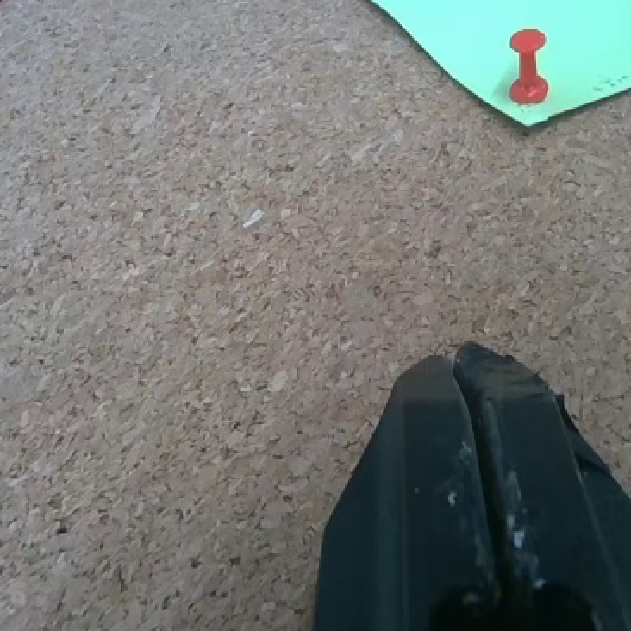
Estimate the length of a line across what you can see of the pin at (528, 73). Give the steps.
True span ~ 1.4 cm
Endpoints: (528, 30), (528, 104)
Apparent span = 104 - 30 = 74 px
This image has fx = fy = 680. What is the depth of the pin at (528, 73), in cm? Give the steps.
Depth = focal length * true span / apparent span = 680 * 1.4 / 74 = 12.9 cm
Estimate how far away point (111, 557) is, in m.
0.095
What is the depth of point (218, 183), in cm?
13.4
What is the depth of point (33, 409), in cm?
10.9
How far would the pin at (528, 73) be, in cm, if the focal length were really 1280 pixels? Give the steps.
Depth = focal length * true span / apparent span = 1280 * 1.4 / 74 = 24.2 cm
